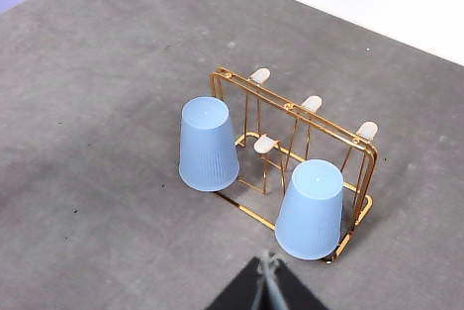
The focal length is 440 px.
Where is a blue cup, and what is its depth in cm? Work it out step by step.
Pixel: (208, 166)
Opposite edges: (209, 97), (209, 190)
Span in pixels = 190 - 97 = 93 px
Real span ≈ 12.2 cm
Depth = focal length * real span / span in pixels = 440 * 12.2 / 93 = 57.7 cm
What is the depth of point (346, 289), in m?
0.562
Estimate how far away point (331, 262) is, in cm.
58.4
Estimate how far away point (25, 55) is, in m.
0.804
